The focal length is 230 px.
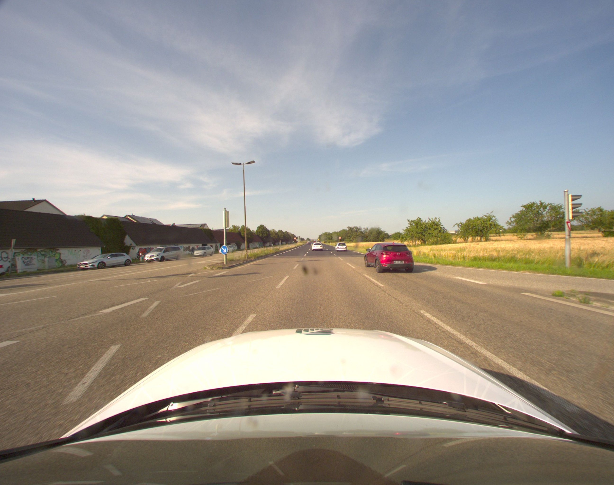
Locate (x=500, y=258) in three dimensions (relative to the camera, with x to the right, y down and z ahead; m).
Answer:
(11.89, 1.09, 14.41)

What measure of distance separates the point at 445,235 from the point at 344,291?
125 ft

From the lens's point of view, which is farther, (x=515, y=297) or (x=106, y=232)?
(x=106, y=232)

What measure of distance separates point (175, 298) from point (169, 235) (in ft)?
159

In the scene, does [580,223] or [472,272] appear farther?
[580,223]

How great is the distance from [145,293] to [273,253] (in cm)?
2243

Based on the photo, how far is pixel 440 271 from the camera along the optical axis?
11485 millimetres

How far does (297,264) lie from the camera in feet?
54.1

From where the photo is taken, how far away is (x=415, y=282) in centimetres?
846

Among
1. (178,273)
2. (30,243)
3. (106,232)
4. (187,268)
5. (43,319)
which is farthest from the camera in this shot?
(106,232)

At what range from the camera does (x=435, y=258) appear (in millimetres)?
17747

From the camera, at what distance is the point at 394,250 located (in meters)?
10.6

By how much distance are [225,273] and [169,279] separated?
252 cm

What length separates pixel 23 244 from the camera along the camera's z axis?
22.8m

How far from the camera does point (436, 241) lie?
3686 centimetres

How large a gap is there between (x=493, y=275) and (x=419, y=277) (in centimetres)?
329

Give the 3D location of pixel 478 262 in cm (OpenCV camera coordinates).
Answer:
(1040, 129, 1431)

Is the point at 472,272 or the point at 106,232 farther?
the point at 106,232

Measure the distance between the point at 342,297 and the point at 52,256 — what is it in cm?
3500

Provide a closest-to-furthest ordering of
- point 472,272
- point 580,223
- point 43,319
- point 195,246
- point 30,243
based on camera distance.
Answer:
1. point 43,319
2. point 472,272
3. point 30,243
4. point 580,223
5. point 195,246

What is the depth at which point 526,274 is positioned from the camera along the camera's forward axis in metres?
10.2

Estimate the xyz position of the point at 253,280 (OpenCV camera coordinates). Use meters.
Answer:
(-2.41, 1.61, 9.57)

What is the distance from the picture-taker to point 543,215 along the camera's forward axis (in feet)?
127
